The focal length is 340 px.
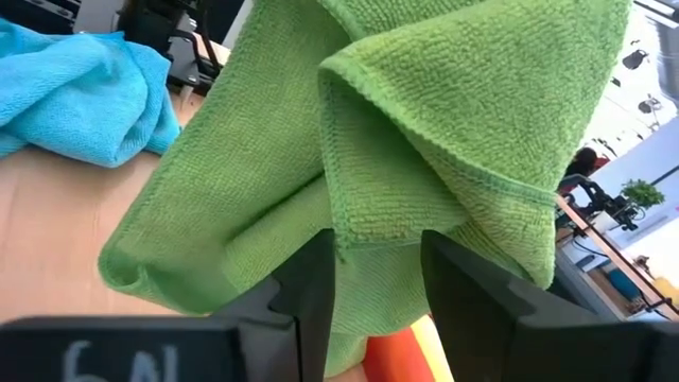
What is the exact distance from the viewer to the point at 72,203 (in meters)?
0.240

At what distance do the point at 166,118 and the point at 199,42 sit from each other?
18.7cm

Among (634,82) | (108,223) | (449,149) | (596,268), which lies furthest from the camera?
(634,82)

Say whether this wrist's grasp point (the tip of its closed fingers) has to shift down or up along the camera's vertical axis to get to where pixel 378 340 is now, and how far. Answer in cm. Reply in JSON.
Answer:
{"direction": "down", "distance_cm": 11.3}

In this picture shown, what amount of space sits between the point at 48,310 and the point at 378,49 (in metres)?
0.225

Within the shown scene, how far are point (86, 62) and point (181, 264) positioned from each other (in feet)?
0.758

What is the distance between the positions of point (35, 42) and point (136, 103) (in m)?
0.080

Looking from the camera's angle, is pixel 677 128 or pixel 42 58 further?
pixel 677 128

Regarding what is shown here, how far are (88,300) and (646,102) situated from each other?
5009mm

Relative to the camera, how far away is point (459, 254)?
8.4cm

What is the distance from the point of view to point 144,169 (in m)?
0.300

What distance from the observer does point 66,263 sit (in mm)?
211

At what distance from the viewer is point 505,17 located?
0.095 m

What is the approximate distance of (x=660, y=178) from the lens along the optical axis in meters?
3.154

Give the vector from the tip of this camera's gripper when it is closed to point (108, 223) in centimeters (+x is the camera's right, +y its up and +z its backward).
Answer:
(-17.7, -0.6, -13.7)

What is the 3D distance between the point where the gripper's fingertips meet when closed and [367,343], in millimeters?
228

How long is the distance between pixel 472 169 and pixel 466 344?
5.1 centimetres

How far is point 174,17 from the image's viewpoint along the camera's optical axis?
380 millimetres

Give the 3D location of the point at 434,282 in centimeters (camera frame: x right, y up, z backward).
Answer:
(2.1, -2.0, -7.4)

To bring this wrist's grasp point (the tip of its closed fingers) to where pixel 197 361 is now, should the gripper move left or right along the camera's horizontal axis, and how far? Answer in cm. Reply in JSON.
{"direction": "left", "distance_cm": 2.5}

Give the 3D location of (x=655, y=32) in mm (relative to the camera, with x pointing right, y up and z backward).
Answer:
(3231, 1598, -3484)

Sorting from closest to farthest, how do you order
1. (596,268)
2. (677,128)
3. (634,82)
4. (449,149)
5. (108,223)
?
(449,149) < (108,223) < (596,268) < (677,128) < (634,82)

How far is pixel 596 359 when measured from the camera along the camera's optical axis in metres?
0.035

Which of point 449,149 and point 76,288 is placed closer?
point 449,149

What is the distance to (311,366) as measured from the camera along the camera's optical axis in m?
0.069

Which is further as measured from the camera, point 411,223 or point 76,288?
point 76,288

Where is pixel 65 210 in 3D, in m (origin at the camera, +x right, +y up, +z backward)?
(-0.187, -0.015, -0.232)
